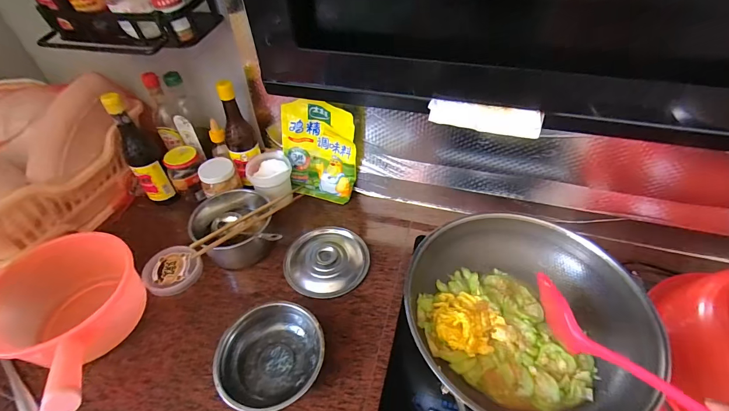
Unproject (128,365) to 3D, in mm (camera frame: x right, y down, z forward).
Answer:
(-386, 261, 561)

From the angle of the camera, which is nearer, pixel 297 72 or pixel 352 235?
pixel 297 72

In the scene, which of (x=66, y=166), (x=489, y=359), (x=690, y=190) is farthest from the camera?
(x=690, y=190)

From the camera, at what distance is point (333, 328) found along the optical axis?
598mm

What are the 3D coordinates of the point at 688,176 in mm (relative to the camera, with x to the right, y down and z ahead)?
(720, -64, 763)

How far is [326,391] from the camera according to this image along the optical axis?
0.528 meters

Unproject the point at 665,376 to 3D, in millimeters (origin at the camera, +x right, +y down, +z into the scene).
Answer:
(352, 199, 401)

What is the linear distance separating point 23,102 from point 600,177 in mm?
1313

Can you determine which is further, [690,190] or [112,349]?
[690,190]

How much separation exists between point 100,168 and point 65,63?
13.72 inches

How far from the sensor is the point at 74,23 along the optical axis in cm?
57.1

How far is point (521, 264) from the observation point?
23.58 inches

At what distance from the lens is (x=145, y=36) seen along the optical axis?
0.560 m

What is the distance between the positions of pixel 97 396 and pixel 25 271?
0.249 m

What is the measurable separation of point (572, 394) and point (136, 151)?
87.1 cm

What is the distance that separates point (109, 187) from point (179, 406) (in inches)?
21.43

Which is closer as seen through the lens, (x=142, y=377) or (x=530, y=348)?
(x=530, y=348)

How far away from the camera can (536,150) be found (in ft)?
2.132

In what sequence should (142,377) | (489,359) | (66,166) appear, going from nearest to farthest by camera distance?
(489,359)
(142,377)
(66,166)

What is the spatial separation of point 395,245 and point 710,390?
53.0 centimetres

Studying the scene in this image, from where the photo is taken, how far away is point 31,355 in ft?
1.698

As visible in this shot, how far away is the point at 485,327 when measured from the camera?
51.2cm

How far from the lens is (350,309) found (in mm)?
620
